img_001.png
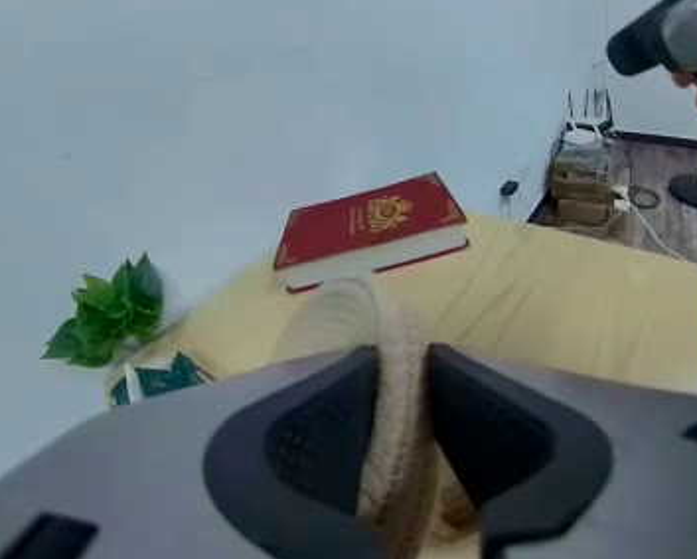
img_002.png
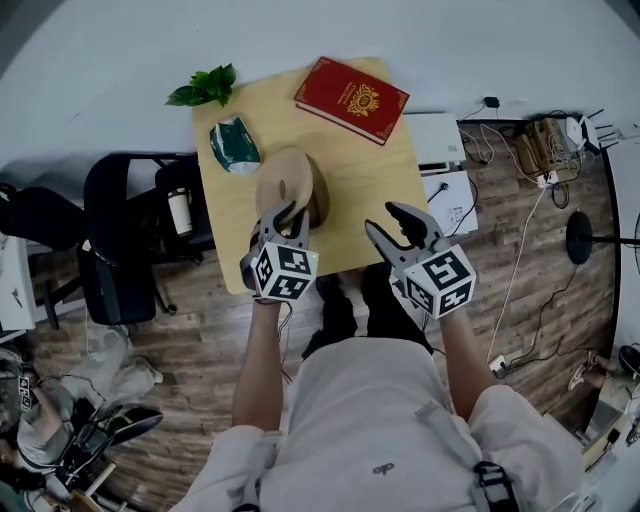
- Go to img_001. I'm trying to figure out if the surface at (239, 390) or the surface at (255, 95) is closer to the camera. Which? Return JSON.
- {"answer": "surface at (239, 390)"}
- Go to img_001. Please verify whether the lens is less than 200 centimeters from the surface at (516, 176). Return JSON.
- {"answer": true}
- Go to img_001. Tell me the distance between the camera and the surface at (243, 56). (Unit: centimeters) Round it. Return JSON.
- {"answer_cm": 39}
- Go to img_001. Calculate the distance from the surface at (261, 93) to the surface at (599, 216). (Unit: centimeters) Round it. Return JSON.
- {"answer_cm": 161}
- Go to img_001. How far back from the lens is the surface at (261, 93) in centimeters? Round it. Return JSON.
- {"answer_cm": 43}
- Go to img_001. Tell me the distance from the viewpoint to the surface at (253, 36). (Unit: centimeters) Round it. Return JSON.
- {"answer_cm": 38}
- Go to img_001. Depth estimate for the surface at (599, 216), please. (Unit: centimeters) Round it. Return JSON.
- {"answer_cm": 117}
